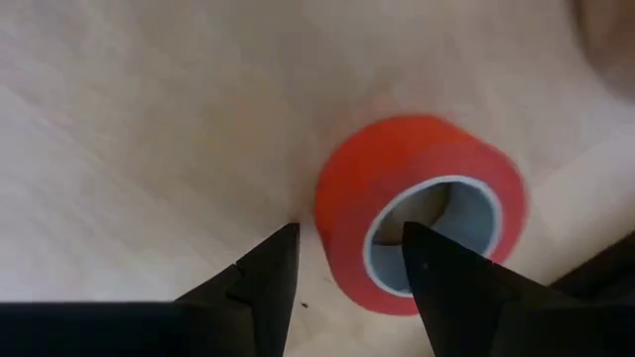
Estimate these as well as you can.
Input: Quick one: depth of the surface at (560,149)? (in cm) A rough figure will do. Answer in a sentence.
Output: From the lens, the surface at (560,149) is about 12 cm away.
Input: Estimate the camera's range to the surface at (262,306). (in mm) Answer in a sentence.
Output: Along the camera's viewing axis, the surface at (262,306) is 62 mm out.
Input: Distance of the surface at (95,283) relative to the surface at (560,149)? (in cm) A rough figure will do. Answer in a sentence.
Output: The surface at (560,149) and the surface at (95,283) are 18 cm apart.
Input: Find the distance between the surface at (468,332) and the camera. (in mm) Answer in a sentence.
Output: The surface at (468,332) appears at a camera distance of 68 mm.
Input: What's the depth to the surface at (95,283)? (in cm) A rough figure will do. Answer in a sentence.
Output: The distance between the lens and the surface at (95,283) is 11 cm.
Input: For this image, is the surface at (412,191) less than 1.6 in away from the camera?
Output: No.
